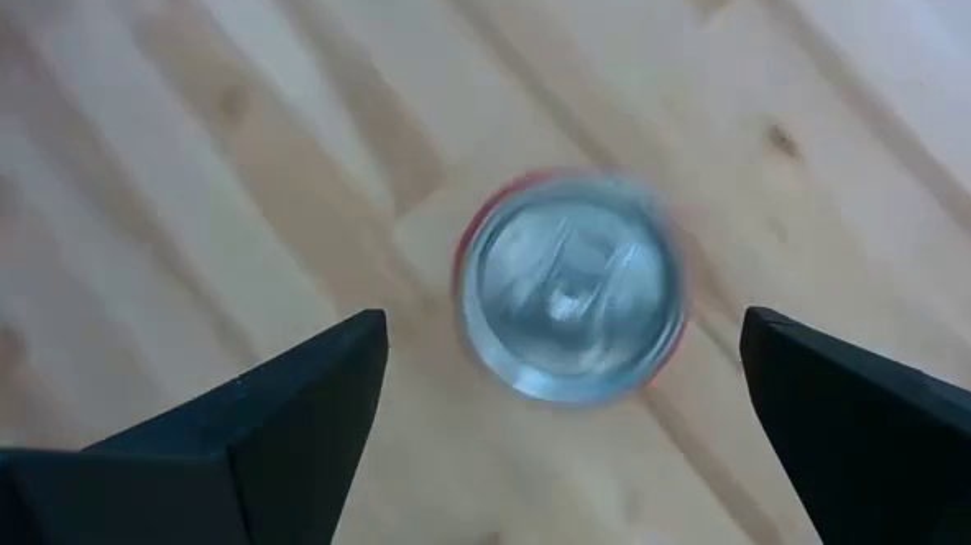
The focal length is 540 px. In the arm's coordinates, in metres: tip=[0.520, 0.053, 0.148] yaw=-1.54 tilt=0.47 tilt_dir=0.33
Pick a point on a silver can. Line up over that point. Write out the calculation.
Silver can: pixel (567, 271)
Where the gripper would land: (577, 335)
Gap right in the picture ~ -0.003 m
Gap up in the picture ~ 0.015 m
Picture right, in the arm's axes = (cos(yaw), sin(yaw)) = (cos(-1.54), sin(-1.54)) = (0.031, -1.000)
Picture up, in the arm's axes = (-sin(yaw), cos(yaw)) = (1.000, 0.031)
Move = gap right * picture right + gap up * picture up = -0.003 * (0.031, -1.000) + 0.015 * (1.000, 0.031) = (0.015, 0.003) m
New position = tip + move = (0.520, 0.053) + (0.015, 0.003) = (0.535, 0.056) m
Length of the move = sqrt(0.015**2 + 0.003**2) = 0.015 m
Lined up already (within 0.02 m)? 0.015 < 0.02, so yes
